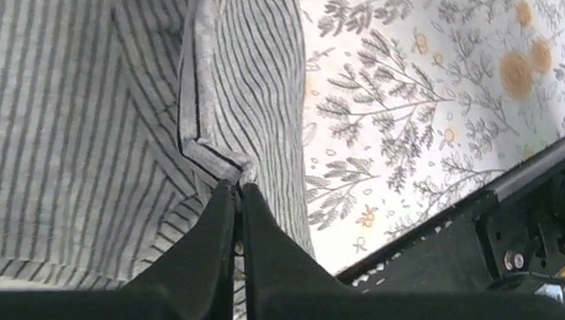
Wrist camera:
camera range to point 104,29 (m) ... 0.25
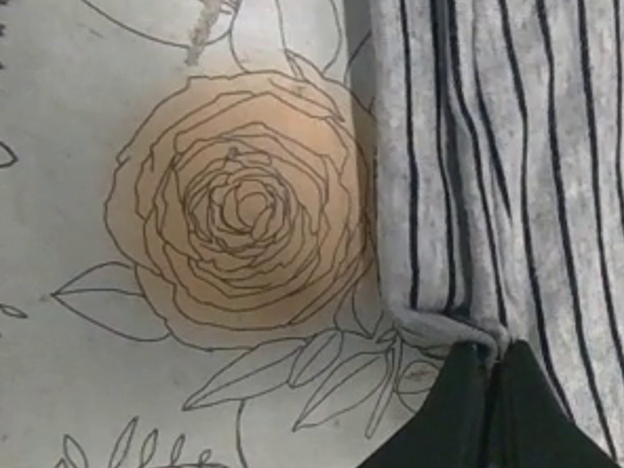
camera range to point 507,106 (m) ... 0.14
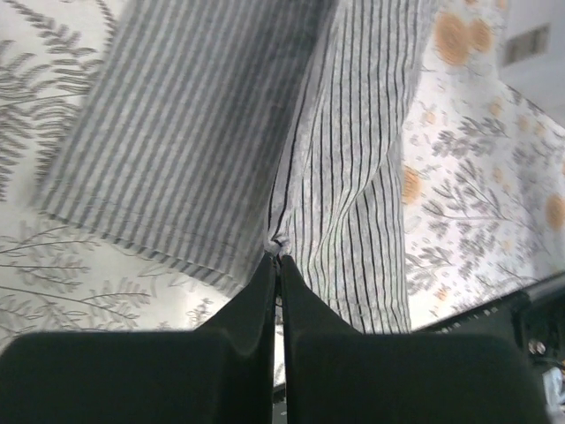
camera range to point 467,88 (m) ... 0.34
